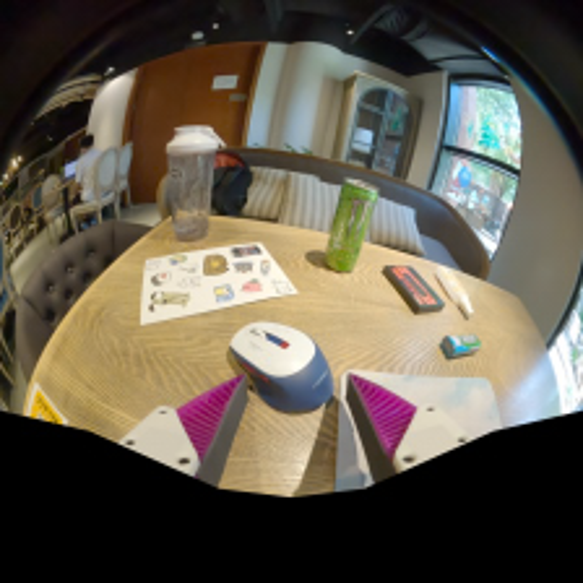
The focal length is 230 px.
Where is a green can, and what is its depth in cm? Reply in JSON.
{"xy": [357, 201], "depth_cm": 30.8}
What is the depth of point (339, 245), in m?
0.36
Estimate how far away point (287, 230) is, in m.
0.49
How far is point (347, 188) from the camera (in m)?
0.31
